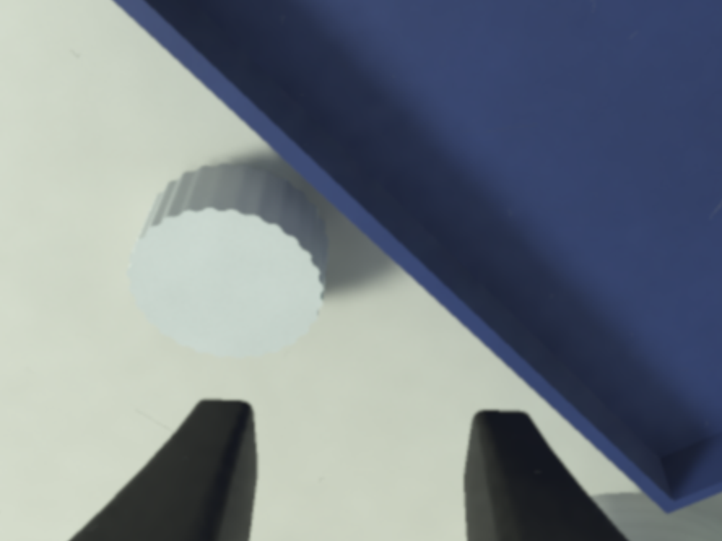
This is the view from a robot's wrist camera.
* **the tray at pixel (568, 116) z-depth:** 16.9 cm
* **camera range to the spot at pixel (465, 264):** 19.6 cm
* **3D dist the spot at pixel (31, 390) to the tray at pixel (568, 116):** 17.0 cm
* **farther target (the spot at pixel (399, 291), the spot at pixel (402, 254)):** the spot at pixel (399, 291)
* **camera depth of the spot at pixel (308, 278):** 18.1 cm
